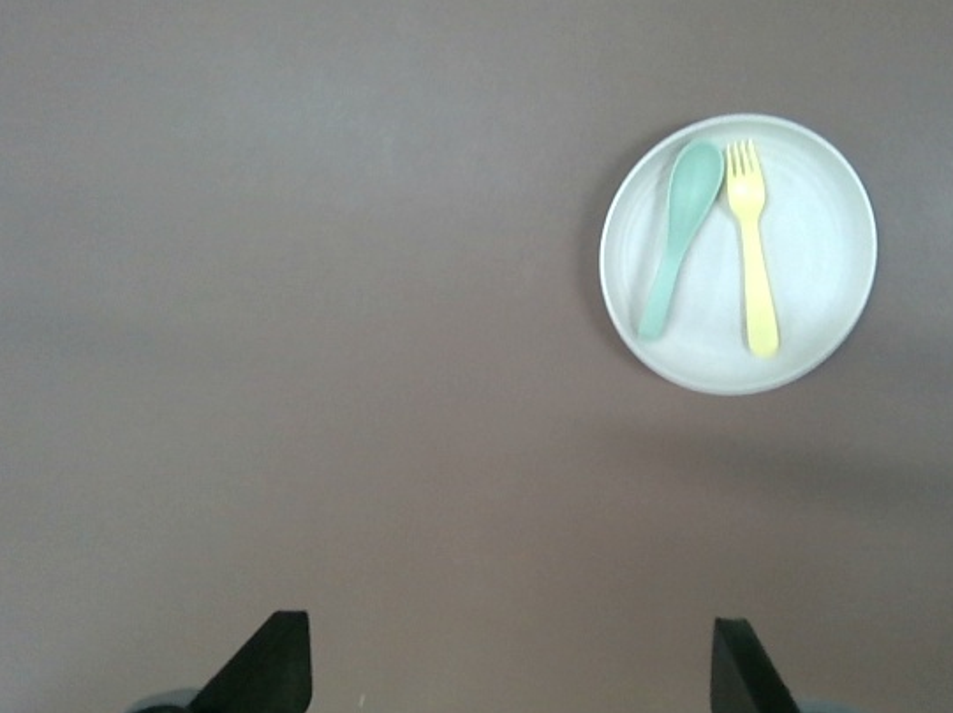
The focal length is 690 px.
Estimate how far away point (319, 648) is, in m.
0.631
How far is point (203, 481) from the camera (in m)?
0.595
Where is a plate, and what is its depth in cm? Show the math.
Location: (818, 222)
Opposite edges: (738, 115), (738, 393)
Size in the image = 393 − 115 = 278 px
Physical size ≈ 20.5 cm
Distance = focal length × physical size / size in the image = 690 × 20.5 / 278 = 50.9 cm
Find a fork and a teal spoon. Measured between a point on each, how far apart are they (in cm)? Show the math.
Fork: at (744, 166), depth ≈ 49.3 cm
Teal spoon: at (700, 166), depth ≈ 49.0 cm
Offset across the image ≈ 3.3 cm
Depth offset = 49.3 − 49.0 = 0.3 cm
Straight-line distance = √(offset across the image² + depth offset²) = √(3.3² + 0.3²) = 3.3 cm
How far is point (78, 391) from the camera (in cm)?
58.2
